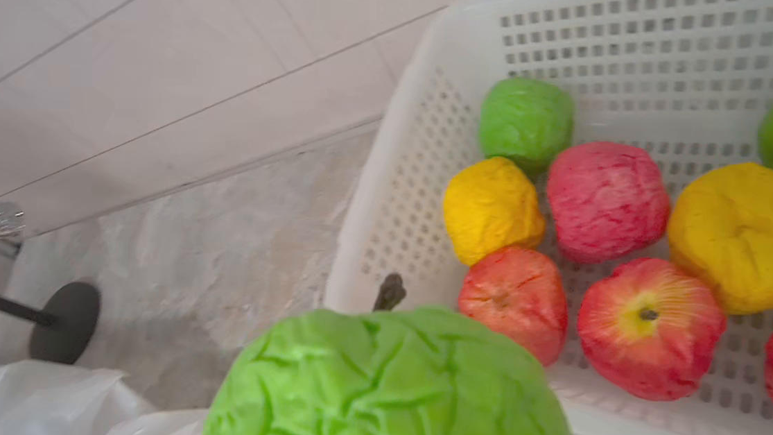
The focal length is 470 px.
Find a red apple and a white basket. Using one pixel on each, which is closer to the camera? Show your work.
Red apple: at (649, 313), depth ≈ 24.6 cm
White basket: at (673, 44), depth ≈ 31.2 cm
Depths: 24.6 < 31.2
Closer to the camera: red apple
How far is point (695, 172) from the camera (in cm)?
33.8
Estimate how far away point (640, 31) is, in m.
0.316
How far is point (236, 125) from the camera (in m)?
0.541
